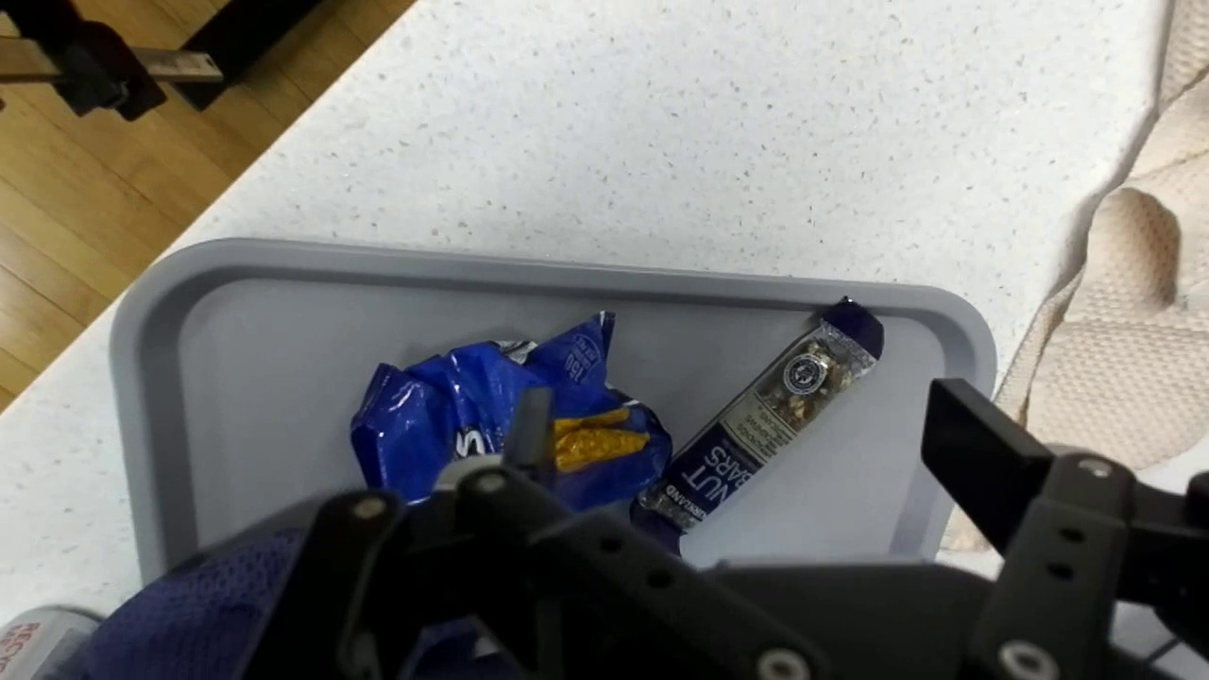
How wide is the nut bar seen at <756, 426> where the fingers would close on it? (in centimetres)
3.4 cm

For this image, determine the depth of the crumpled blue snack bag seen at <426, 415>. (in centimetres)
28.2 cm

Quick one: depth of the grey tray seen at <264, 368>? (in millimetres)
310 mm

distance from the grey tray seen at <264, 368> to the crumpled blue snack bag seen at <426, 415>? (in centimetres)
8.6 cm

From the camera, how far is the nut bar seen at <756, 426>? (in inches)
13.3 in

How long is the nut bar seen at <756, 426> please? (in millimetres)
142 mm

